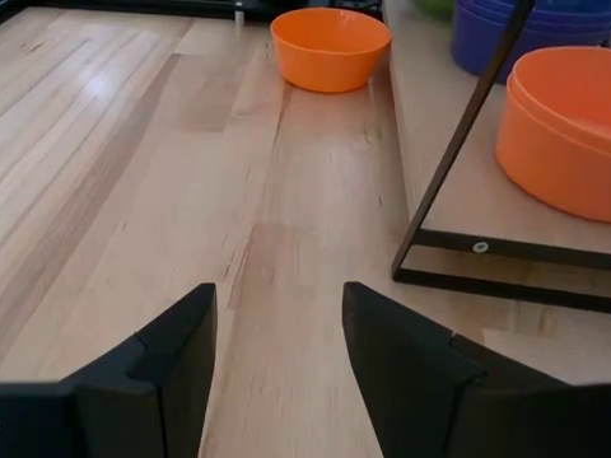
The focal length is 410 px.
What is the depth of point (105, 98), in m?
0.402
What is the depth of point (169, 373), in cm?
6.2
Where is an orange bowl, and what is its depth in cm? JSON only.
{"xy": [331, 40], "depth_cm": 45.3}
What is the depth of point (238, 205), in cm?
29.8
